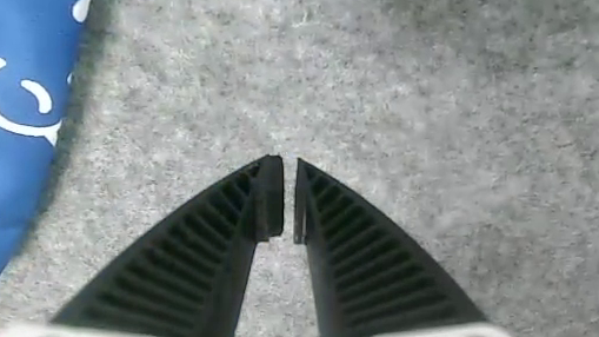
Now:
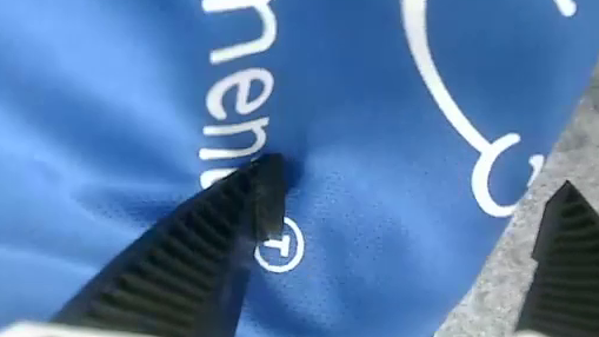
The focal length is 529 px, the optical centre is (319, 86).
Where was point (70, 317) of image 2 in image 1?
on the gripper
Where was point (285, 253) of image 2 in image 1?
out of view
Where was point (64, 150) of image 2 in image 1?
out of view
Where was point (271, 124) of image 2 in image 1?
out of view
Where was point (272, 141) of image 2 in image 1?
out of view
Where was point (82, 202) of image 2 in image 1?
out of view
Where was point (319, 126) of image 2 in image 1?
out of view
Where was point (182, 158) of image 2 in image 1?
out of view
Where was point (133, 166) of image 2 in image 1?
out of view
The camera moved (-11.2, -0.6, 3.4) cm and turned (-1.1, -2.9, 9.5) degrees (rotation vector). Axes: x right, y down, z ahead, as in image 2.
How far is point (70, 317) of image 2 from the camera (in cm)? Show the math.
Same point in image 1: it moves with the camera, so can't triangulate
Depth ≈ 7.8 cm
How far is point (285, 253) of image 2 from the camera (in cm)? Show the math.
Same point in image 1: out of view, so can't triangulate
Depth ≈ 13.2 cm
